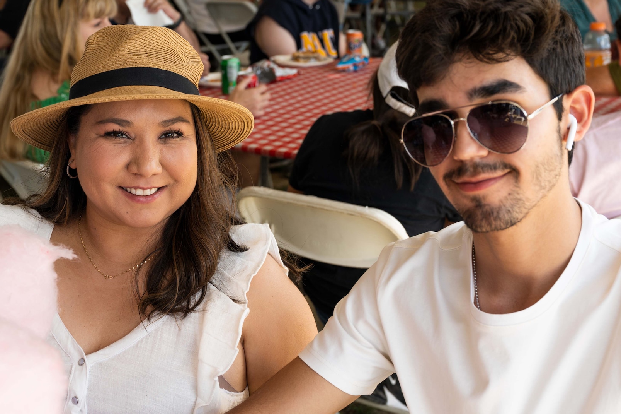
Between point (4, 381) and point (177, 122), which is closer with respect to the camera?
point (4, 381)

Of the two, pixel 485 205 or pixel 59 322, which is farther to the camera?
pixel 59 322

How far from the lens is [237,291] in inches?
68.5

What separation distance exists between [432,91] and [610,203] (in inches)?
55.0

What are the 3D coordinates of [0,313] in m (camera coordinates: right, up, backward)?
(-0.62, -0.21, -1.28)

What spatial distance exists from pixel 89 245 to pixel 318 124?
1.19 meters

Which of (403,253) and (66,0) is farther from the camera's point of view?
(66,0)

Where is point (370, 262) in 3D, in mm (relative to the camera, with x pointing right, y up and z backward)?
(217, -200, -2384)

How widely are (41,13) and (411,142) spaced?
2.65m

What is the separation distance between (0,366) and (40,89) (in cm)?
270

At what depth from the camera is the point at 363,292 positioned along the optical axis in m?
1.54

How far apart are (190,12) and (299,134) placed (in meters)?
4.75

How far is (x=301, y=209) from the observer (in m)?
2.34

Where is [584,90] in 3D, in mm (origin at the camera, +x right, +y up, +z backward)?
(585, 249, -1422)

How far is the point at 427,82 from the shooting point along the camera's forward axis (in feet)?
4.67

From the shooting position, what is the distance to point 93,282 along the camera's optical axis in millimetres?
1849

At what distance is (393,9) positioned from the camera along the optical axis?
12.2 meters

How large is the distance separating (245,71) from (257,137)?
4.22ft

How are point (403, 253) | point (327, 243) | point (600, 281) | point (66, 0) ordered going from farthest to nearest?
point (66, 0), point (327, 243), point (403, 253), point (600, 281)

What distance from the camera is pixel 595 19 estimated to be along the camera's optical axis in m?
4.97

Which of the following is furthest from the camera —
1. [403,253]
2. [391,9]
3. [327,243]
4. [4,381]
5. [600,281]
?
[391,9]

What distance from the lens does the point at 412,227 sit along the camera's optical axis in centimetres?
259

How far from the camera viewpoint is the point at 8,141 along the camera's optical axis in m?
3.17
